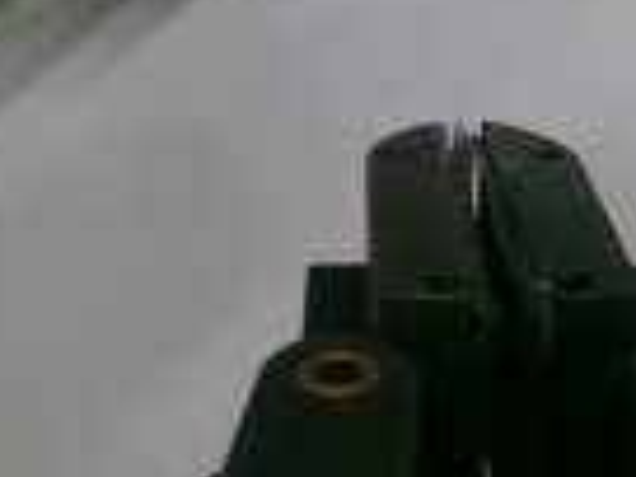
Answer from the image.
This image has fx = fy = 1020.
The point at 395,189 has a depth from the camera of 3.9 inches.
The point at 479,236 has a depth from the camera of 3.9 inches.
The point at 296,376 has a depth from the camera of 3.0 inches.
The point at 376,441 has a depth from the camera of 2.7 inches.
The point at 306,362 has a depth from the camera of 3.0 inches.
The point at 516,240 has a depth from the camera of 3.4 inches.
